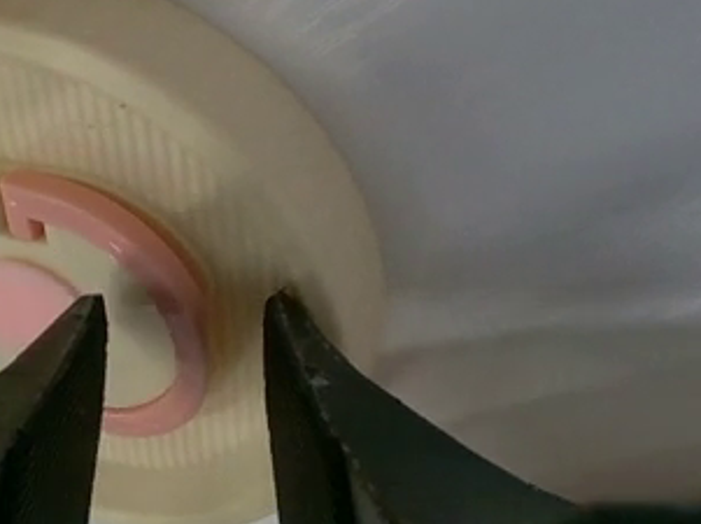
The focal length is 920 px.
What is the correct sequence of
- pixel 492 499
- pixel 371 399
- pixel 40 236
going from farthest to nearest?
pixel 40 236 > pixel 371 399 > pixel 492 499

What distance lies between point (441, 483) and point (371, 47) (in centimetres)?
7.1

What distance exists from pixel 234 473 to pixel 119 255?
0.053 meters

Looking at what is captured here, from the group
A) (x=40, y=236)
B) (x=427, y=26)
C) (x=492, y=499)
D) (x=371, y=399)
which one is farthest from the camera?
(x=40, y=236)

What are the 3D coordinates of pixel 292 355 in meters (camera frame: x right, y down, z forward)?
(-0.007, 0.011, 0.115)

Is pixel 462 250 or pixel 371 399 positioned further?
pixel 462 250

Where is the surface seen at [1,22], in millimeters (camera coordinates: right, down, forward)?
(-49, -34, 122)

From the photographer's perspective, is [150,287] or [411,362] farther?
[411,362]

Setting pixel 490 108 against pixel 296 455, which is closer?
pixel 296 455

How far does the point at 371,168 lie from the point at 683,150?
0.142ft

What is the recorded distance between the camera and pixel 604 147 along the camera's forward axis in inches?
5.21

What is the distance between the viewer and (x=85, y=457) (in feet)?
0.348

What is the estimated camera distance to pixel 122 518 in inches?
7.20

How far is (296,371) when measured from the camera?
110 millimetres

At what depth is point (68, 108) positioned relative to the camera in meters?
0.131

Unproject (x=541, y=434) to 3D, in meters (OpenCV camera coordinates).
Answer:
(0.032, 0.030, 0.169)

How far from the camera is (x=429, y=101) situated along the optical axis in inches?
5.26

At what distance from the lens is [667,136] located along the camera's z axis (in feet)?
0.423

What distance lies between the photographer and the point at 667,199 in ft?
0.443

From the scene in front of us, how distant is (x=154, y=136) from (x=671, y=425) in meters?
0.096

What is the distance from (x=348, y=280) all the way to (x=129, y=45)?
49 millimetres

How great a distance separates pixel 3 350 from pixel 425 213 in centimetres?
8.1

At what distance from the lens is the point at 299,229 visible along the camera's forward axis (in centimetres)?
13.5
